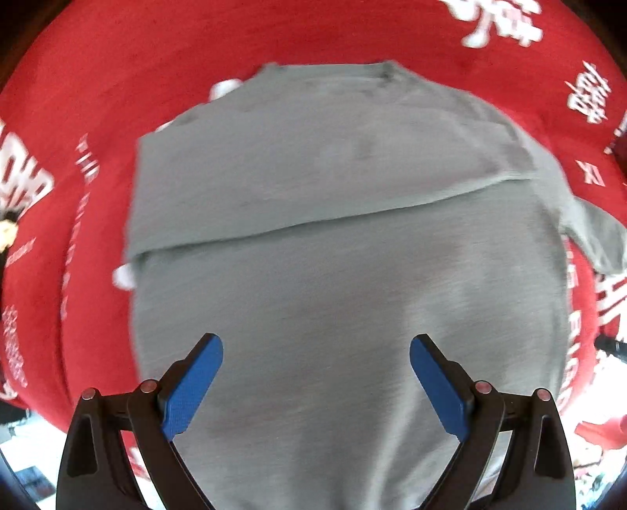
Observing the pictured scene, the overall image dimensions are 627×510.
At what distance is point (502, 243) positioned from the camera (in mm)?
151

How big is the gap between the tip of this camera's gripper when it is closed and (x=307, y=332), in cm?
1.1

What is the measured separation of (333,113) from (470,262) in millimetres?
170

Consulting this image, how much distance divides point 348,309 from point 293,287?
36mm

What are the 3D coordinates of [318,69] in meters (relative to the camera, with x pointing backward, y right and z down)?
(-0.192, 0.004, -0.207)

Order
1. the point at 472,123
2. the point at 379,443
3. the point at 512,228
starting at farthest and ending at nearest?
1. the point at 472,123
2. the point at 512,228
3. the point at 379,443

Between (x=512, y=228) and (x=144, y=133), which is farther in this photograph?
(x=144, y=133)

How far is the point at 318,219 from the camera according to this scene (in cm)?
16.1

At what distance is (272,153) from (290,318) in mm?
130

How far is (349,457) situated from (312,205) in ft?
0.567

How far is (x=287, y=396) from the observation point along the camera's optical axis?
0.425 feet

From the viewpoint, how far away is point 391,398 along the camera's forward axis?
12.5 cm

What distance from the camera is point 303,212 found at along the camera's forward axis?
163 mm

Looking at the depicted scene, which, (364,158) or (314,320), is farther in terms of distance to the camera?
(364,158)

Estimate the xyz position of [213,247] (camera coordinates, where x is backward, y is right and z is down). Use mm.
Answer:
(-159, -71, -14)

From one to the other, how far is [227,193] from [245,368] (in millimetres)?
127

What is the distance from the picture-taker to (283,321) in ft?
0.470

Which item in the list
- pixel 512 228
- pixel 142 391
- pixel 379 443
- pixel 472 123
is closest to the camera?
pixel 142 391

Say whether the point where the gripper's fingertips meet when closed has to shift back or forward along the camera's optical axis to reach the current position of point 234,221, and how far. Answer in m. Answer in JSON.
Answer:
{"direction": "forward", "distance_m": 0.033}

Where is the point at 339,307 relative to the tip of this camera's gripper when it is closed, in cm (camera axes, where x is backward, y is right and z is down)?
(-1.3, 1.5, -1.1)

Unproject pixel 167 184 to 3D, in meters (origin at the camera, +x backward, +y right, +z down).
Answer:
(-0.178, -0.131, -0.073)

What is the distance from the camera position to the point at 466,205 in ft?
0.526

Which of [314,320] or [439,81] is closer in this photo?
[314,320]

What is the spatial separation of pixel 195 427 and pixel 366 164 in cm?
23.2

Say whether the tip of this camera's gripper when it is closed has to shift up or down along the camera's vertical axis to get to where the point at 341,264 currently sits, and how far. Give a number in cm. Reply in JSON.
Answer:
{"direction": "up", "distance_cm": 3.7}

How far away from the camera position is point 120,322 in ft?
0.532

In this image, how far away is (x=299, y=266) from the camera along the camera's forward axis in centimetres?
15.3
